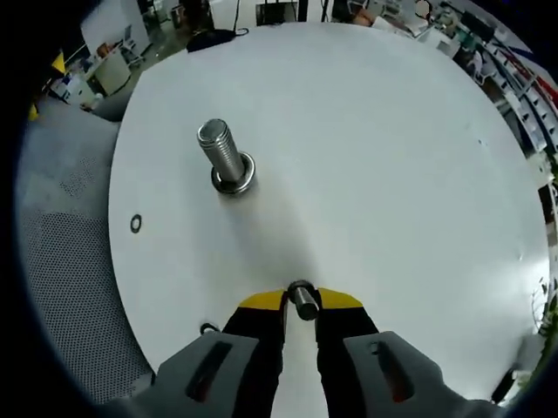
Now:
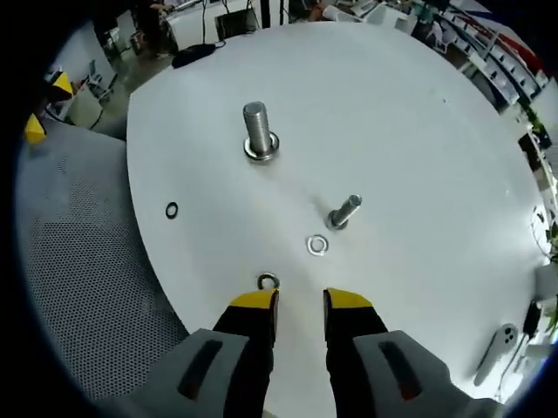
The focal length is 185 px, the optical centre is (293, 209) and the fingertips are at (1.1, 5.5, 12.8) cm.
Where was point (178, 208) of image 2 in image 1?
[141, 223]
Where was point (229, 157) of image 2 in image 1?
[201, 177]
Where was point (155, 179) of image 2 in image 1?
[130, 183]
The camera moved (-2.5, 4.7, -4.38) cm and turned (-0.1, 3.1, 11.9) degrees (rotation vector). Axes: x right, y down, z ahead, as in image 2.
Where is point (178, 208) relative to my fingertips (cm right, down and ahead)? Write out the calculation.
Same point in image 1: (141, 223)
Lens distortion: too large to triangulate
Estimated depth: about 17.3 cm
Right of the camera: about -12.5 cm
Down from the camera: about -0.2 cm
From the fingertips = (right, down, depth) - fingertips = (-12.5, -0.2, 17.3) - (1.1, 5.5, 12.8) = (-13.6, -5.7, 4.5) cm
Between the fingers? no
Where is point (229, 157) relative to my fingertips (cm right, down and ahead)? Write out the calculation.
Same point in image 1: (201, 177)
Lens distortion: too large to triangulate
Estimated depth: about 19.3 cm
Right of the camera: about -7.2 cm
Down from the camera: about -5.9 cm
From the fingertips = (right, down, depth) - fingertips = (-7.2, -5.9, 19.3) - (1.1, 5.5, 12.8) = (-8.3, -11.4, 6.5) cm
Between the fingers? no
